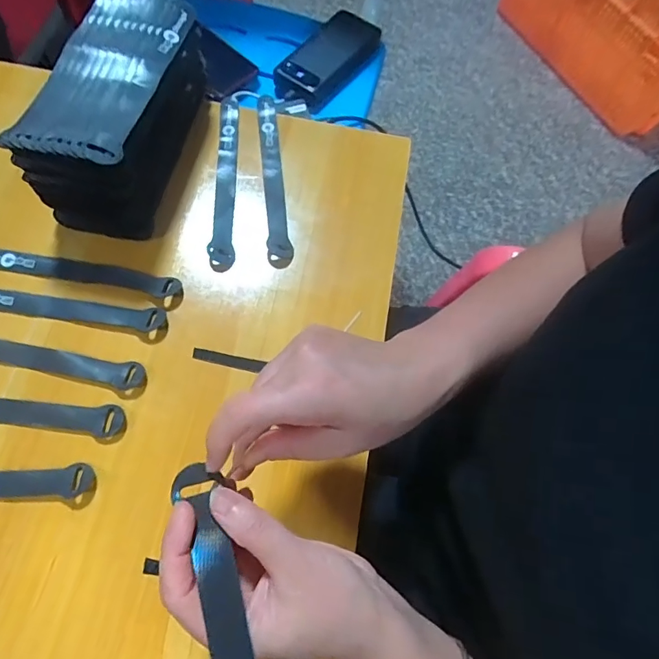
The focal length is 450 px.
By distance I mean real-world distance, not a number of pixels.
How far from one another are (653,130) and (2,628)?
2270mm

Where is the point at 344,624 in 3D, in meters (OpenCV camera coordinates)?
(0.006, 0.140, 0.218)

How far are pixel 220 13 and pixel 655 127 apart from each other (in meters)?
1.787

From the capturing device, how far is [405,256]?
1068mm

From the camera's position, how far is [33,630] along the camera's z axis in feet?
0.980

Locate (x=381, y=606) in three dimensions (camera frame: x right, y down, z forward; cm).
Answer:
(2.6, 14.0, 23.2)

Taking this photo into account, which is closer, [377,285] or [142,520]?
[142,520]

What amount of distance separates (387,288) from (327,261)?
6.4 centimetres

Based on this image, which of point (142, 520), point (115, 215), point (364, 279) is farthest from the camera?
point (364, 279)

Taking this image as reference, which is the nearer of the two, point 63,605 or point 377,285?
point 63,605

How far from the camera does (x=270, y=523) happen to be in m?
0.222

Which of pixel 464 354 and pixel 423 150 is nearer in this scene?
pixel 464 354

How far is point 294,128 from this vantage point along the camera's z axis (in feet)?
1.526

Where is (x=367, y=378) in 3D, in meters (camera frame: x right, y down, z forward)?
(0.019, 0.025, 0.238)

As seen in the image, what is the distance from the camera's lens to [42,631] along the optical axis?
29.9 centimetres

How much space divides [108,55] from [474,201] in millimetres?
1006

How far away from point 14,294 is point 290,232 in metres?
0.255

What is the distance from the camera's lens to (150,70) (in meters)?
0.377

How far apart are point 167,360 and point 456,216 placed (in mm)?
962

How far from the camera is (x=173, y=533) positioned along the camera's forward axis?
0.209 meters

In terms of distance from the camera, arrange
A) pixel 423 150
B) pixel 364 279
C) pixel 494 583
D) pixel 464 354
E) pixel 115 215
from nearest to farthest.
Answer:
pixel 494 583
pixel 464 354
pixel 115 215
pixel 364 279
pixel 423 150

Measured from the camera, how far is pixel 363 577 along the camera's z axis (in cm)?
23.6

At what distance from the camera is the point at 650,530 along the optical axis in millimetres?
225
